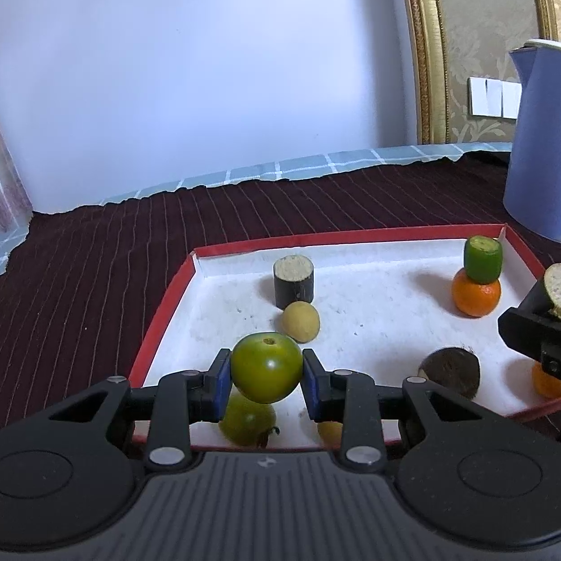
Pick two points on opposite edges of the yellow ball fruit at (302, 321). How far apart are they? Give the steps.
Physical size ≈ 3.0 cm
Edge pixels: (284, 310), (318, 332)
Apparent size = √((318 − 284)² + (332 − 310)²) = 40 px
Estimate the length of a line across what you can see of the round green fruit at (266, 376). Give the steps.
Physical size ≈ 3.0 cm
Edge pixels: (266, 332), (266, 403)
Apparent size = 403 − 332 = 71 px
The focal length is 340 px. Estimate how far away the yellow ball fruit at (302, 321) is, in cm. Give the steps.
Distance from the camera = focal length × physical size ÷ apparent size = 340 × 3.0 ÷ 40 = 25.5 cm
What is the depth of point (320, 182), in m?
0.468
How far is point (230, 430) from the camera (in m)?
0.173
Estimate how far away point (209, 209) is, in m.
0.457
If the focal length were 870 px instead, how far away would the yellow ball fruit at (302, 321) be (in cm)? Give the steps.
Distance from the camera = focal length × physical size ÷ apparent size = 870 × 3.0 ÷ 40 = 65.2 cm
